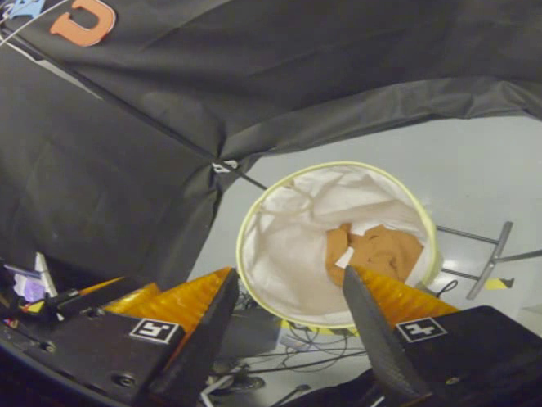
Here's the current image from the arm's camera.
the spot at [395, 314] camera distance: 8.9 centimetres
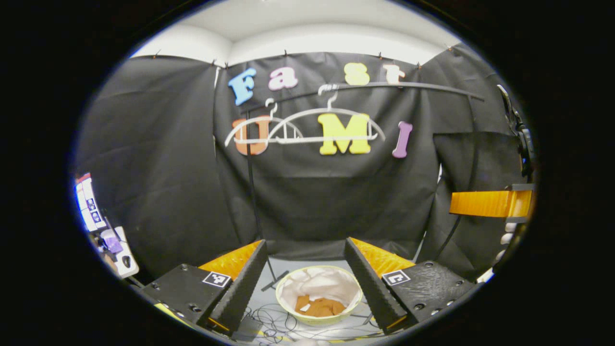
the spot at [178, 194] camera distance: 70.1 centimetres
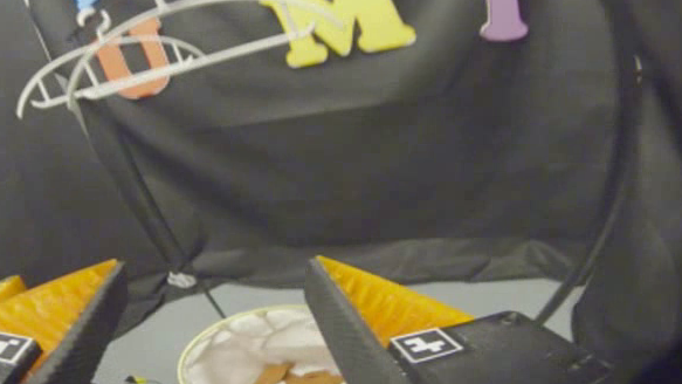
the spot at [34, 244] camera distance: 98.3 centimetres
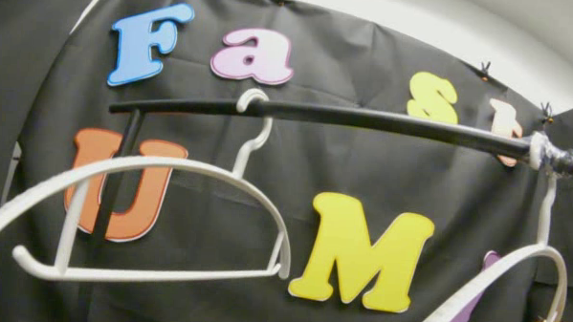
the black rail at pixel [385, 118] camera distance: 21.9 centimetres
